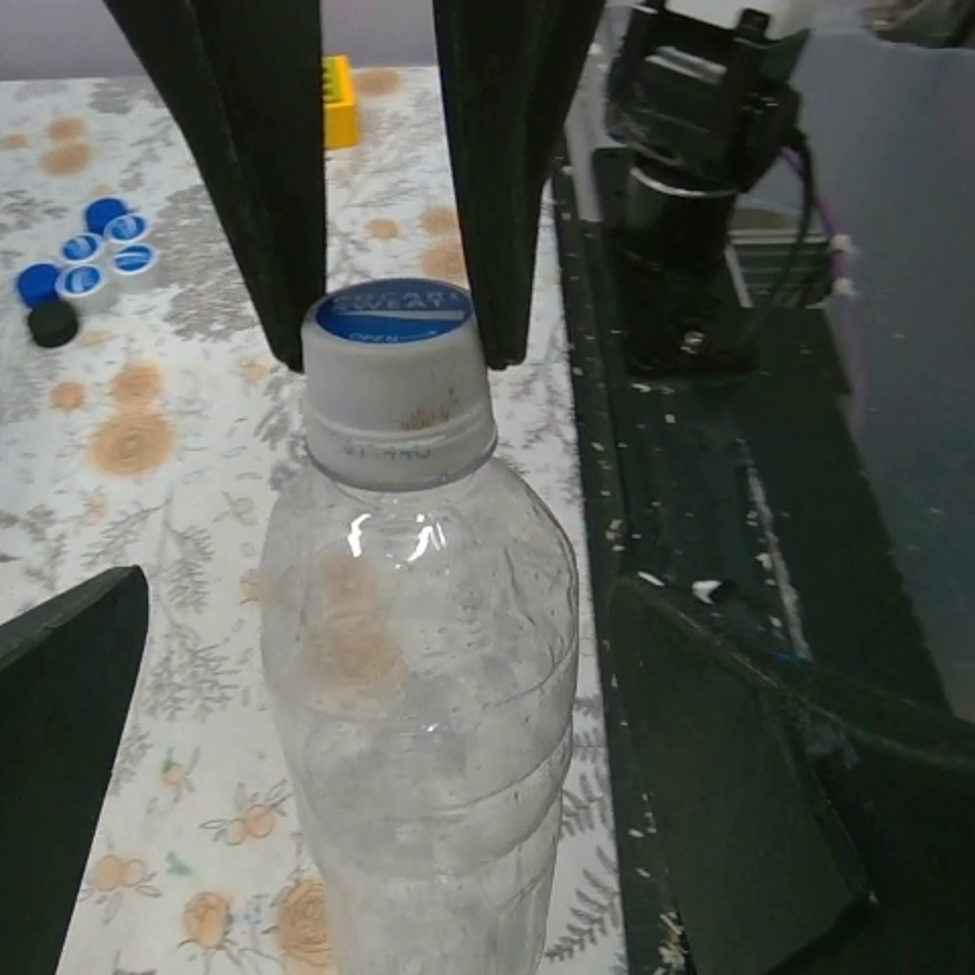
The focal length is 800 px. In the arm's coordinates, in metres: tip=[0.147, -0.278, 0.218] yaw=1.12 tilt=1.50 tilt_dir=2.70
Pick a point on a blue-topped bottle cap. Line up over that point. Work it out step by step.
Blue-topped bottle cap: pixel (37, 283)
Where the gripper would land: (376, 591)
Gap right in the picture ≈ -0.225 m
Gap up in the picture ≈ 0.312 m
Picture right, in the arm's axes = (cos(yaw), sin(yaw)) = (cos(1.12), sin(1.12)) = (0.436, 0.900)
Picture up, in the arm's axes = (-sin(yaw), cos(yaw)) = (-0.900, 0.436)
Move = gap right × picture right + gap up × picture up = -0.225 × (0.436, 0.900) + 0.312 × (-0.900, 0.436) = (-0.379, -0.066) m
Goal = tip + move = (0.147, -0.278) + (-0.379, -0.066) = (-0.232, -0.344) m
Length of the move = √((-0.379)² + (-0.066)²) = 0.385 m
Lined up before moving (within 0.02 m)? 0.385 ≥ 0.02, so no
